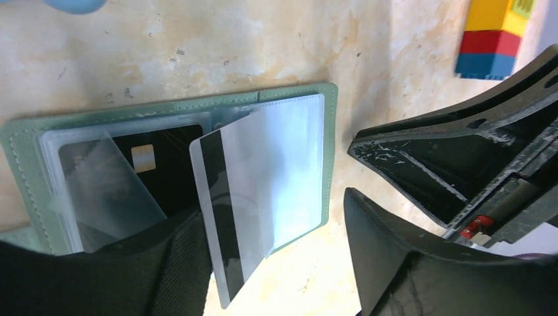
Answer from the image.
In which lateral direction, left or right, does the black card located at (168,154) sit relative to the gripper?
left
